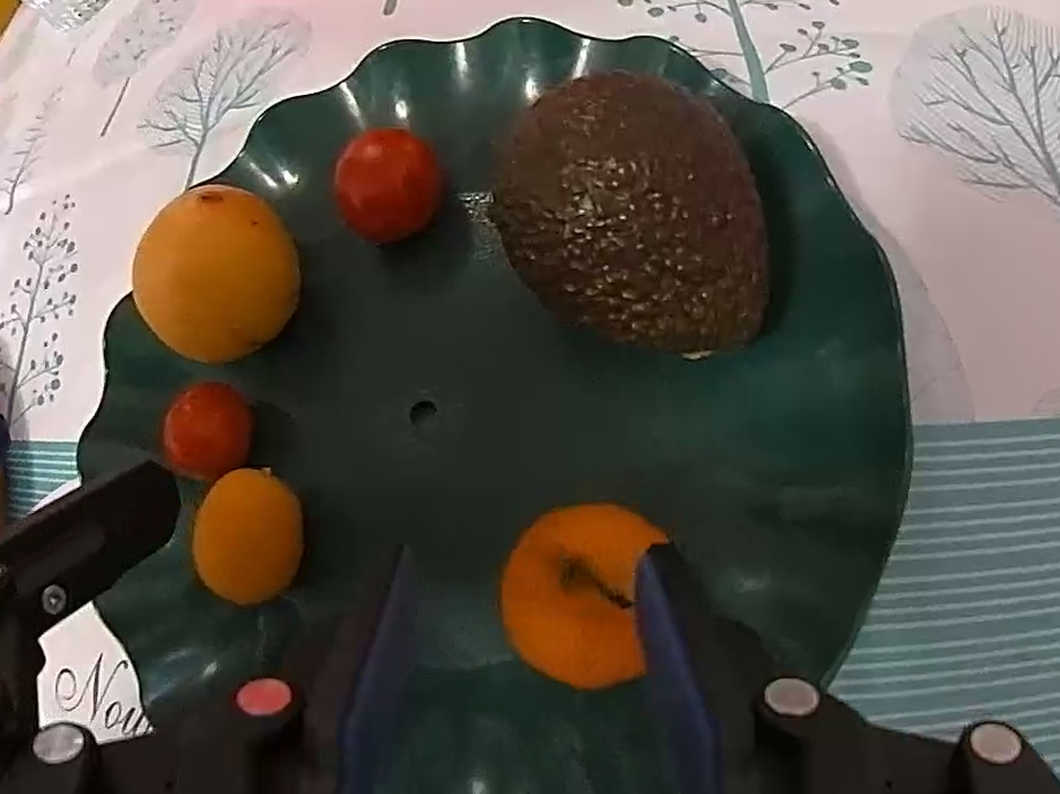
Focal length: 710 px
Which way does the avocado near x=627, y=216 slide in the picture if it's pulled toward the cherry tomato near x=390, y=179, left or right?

Left

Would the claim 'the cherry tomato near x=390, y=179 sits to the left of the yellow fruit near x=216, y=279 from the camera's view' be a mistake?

Yes

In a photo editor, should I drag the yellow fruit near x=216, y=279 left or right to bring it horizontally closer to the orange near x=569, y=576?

Right

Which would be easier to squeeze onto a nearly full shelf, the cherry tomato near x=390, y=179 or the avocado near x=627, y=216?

The cherry tomato

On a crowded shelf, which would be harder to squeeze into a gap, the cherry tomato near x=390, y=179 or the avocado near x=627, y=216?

The avocado

